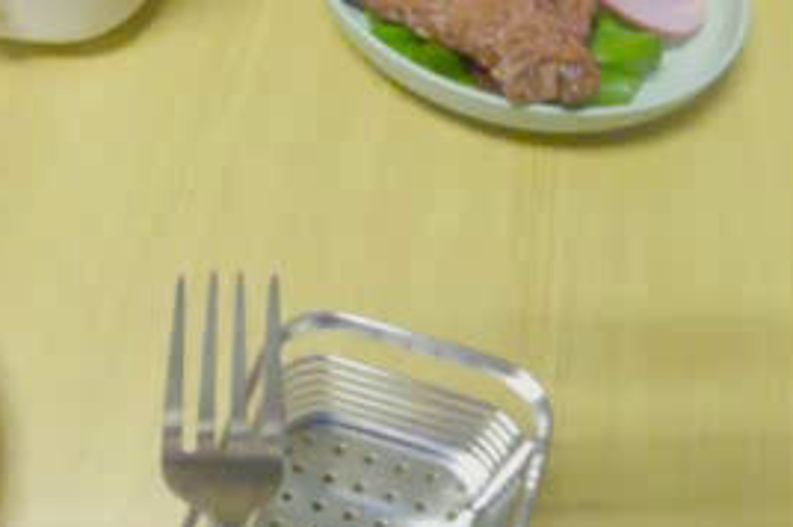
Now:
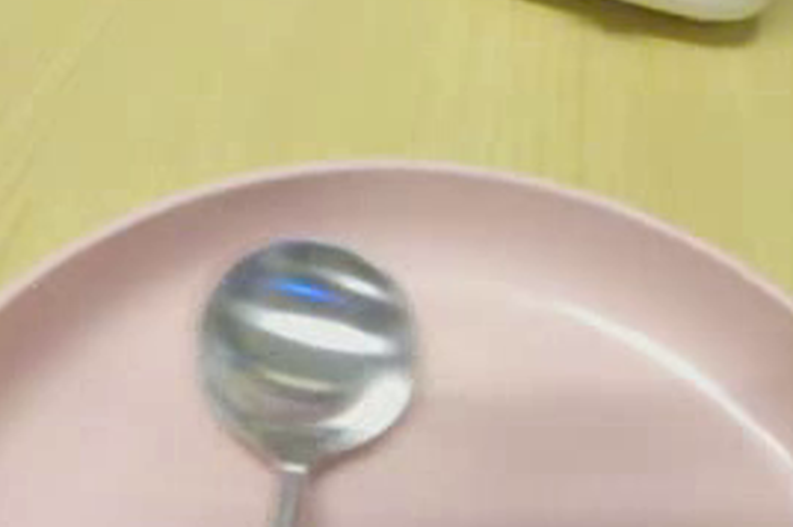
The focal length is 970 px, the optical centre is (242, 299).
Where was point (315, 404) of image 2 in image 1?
out of view
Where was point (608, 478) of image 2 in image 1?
out of view
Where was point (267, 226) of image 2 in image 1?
out of view
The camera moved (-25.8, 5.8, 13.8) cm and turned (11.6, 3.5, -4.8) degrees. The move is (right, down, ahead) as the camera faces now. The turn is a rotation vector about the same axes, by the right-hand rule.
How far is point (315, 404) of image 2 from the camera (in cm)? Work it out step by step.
Match in image 1: out of view, so can't triangulate
Estimated depth ~ 19.1 cm
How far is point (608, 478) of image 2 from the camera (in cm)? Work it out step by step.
Match in image 1: out of view, so can't triangulate
Estimated depth ~ 18.8 cm
